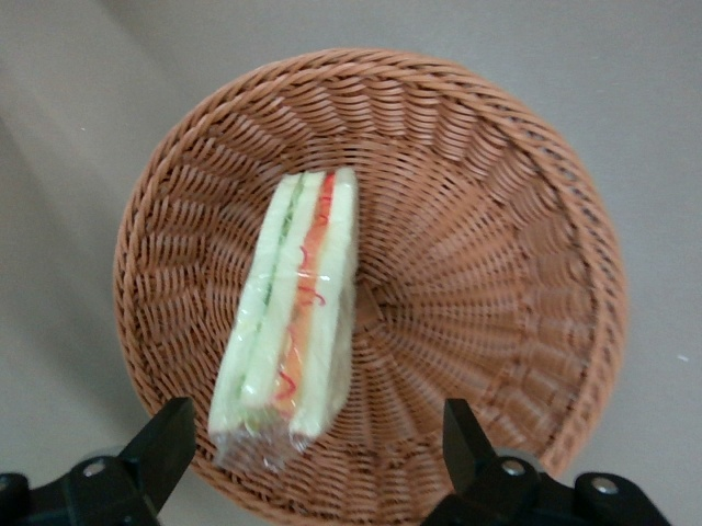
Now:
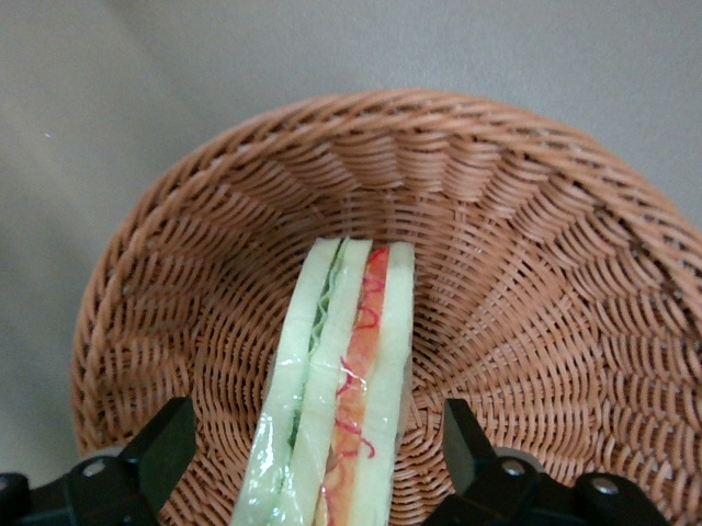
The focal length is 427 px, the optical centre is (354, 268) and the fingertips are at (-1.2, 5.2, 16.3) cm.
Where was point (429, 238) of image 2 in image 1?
[371, 167]
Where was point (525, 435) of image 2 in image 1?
[465, 317]
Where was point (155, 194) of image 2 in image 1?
[162, 150]
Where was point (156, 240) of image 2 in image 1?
[166, 185]
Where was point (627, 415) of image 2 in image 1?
[549, 295]
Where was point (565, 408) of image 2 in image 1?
[495, 292]
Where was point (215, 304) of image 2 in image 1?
[217, 242]
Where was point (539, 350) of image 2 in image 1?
[466, 245]
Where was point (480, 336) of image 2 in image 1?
[419, 239]
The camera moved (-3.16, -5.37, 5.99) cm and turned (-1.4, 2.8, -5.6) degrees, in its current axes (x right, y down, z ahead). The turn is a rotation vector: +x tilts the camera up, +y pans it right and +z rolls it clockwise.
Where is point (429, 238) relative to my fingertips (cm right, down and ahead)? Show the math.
Same point in image 1: (371, 167)
Lens distortion: small
With the camera's turn undone = (371, 167) rotated by (1.4, -2.8, 5.6) degrees = (361, 157)
Shift in y = 157 - 238 = -81 px
Pixels from centre = 157 - 268 = -111 px
Depth = (focal length · move down - pixels from centre · move ahead) / shift = (427 · (-5.37) - (-111) · 5.99) / (-81) = (-2292.99 - (-664.89)) / (-81) = -1628.1 / (-81) = 20.1 cm
Right of the camera = (x - centre x) · depth / focal length = (429 - 354) · 20.1 / 427 = 3.5 cm
Down from the camera = (y - centre y) · depth / focal length = (238 - 268) · 20.1 / 427 = -1.4 cm
From the fingertips = (right, down, depth) - fingertips = (3.5, -1.4, 20.1) - (-1.2, 5.2, 16.3) = (4.7, -6.6, 3.8) cm
Between the fingers? no
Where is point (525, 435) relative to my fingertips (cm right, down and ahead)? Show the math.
Same point in image 1: (465, 317)
Lens distortion: small
With the camera's turn undone = (465, 317) rotated by (1.4, -2.8, 5.6) degrees = (438, 315)
Shift in y = 315 - 435 = -120 px
Pixels from centre = 315 - 268 = 47 px
Depth = (focal length · move down - pixels from centre · move ahead) / shift = (427 · (-5.37) - 47 · 5.99) / (-120) = (-2292.99 - 281.53) / (-120) = -2574.52 / (-120) = 21.5 cm
Right of the camera = (x - centre x) · depth / focal length = (525 - 354) · 21.5 / 427 = 8.6 cm
Down from the camera = (y - centre y) · depth / focal length = (435 - 268) · 21.5 / 427 = 8.4 cm
From the fingertips = (right, down, depth) - fingertips = (8.6, 8.4, 21.5) - (-1.2, 5.2, 16.3) = (9.8, 3.2, 5.2) cm
Between the fingers? no
